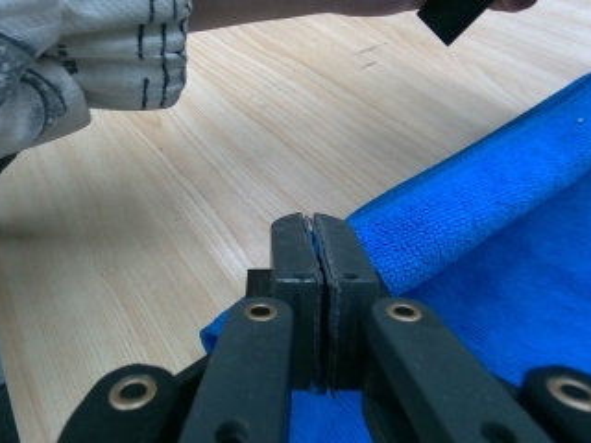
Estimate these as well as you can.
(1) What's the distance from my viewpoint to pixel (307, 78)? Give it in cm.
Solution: ~31.6 cm.
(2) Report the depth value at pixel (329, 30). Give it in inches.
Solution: ~14.6 in.
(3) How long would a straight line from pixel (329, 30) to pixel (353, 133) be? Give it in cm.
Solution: ~15.7 cm.
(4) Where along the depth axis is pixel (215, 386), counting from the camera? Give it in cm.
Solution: ~5.2 cm.
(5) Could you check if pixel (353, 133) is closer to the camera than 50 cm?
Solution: Yes.
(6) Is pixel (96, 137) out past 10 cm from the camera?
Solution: Yes.
